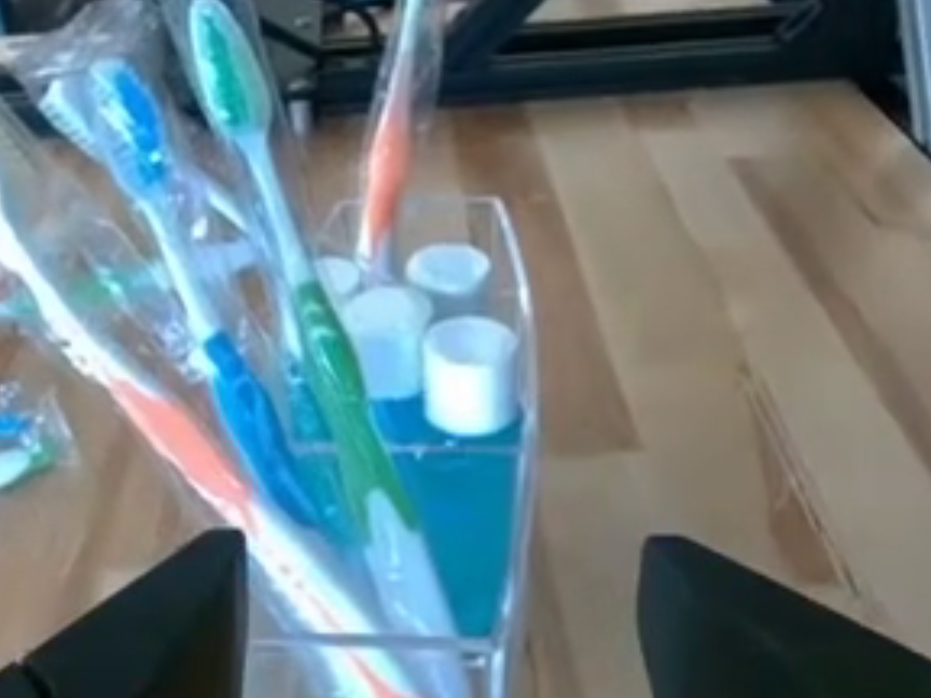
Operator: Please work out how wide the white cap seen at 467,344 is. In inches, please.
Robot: 0.8 inches, roughly.
